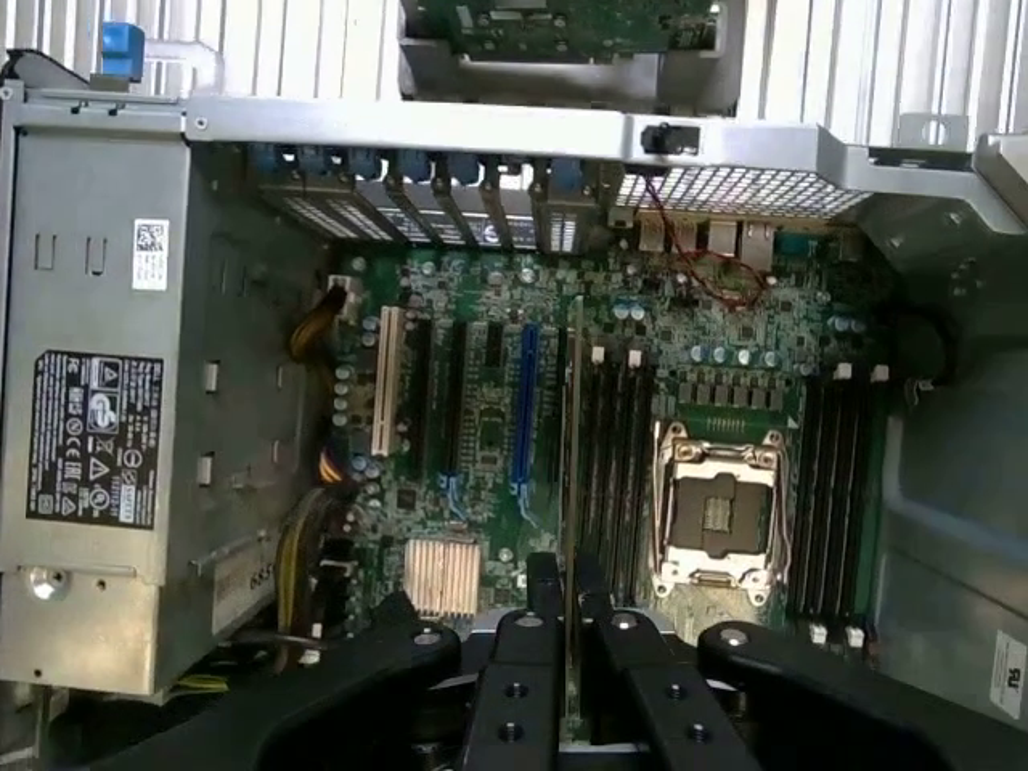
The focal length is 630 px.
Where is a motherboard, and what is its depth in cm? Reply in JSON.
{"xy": [487, 365], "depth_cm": 36.6}
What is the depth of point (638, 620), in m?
0.114
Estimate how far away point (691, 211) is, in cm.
32.7
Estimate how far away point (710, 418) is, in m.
0.364
